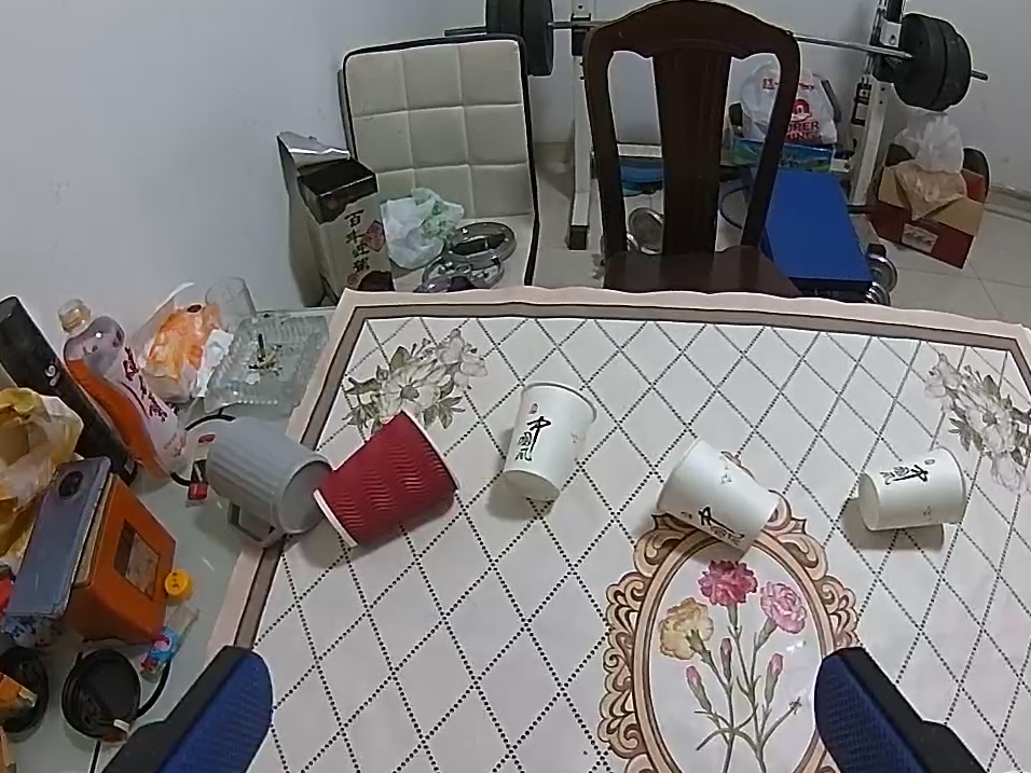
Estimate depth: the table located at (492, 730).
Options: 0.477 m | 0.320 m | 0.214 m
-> 0.477 m
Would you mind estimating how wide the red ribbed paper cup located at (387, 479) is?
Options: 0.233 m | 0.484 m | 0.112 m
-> 0.112 m
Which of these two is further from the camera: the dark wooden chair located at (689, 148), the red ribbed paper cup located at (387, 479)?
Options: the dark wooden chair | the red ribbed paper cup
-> the dark wooden chair
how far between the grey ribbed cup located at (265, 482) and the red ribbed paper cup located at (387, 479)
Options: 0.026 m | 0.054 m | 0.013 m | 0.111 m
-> 0.111 m
